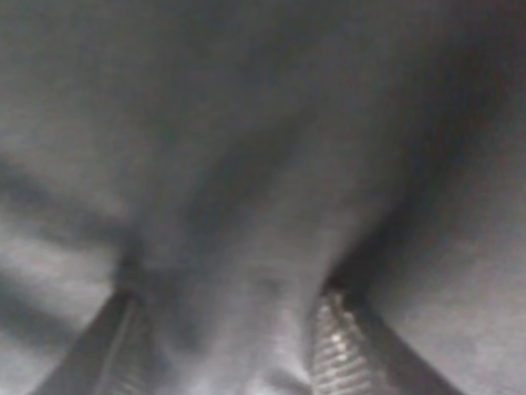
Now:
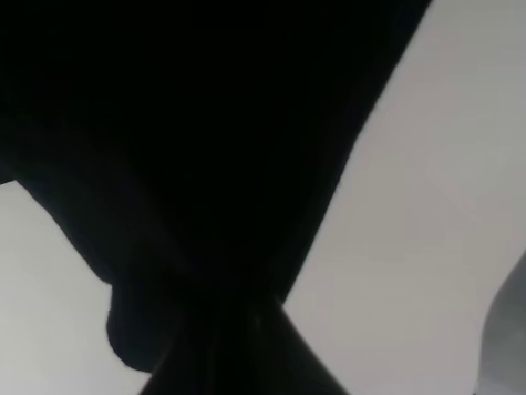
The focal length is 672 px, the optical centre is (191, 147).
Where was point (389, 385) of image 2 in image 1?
out of view
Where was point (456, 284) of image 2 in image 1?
out of view
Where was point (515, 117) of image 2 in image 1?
out of view
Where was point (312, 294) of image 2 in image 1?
out of view
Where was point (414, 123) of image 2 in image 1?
out of view
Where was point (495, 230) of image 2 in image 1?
out of view
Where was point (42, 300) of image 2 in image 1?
out of view
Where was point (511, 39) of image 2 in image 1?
out of view
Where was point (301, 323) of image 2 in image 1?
out of view
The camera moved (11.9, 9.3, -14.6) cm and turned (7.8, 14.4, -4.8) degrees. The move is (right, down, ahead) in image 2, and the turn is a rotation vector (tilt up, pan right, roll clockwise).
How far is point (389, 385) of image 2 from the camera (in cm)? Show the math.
In image 1: out of view, so can't triangulate
Estimated depth ≈ 33.0 cm
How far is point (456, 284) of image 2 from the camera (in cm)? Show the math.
In image 1: out of view, so can't triangulate
Estimated depth ≈ 32.2 cm
